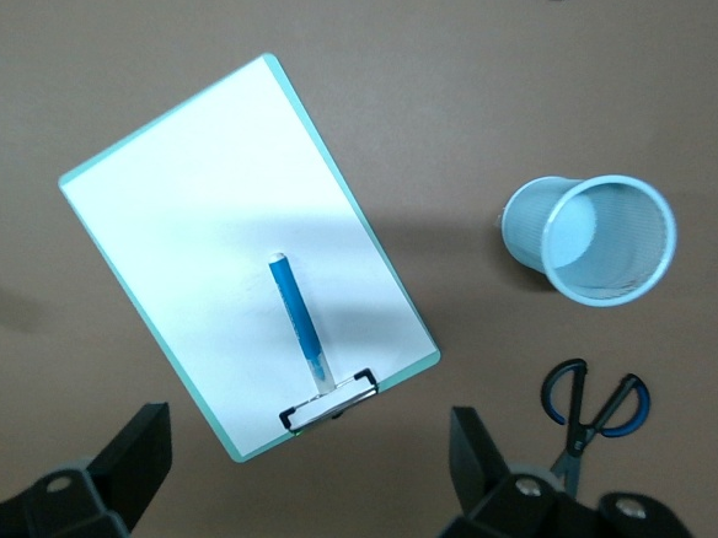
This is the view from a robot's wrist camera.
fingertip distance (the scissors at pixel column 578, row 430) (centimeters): 37.0
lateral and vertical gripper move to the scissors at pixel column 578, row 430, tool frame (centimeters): right 22.8, down 14.2
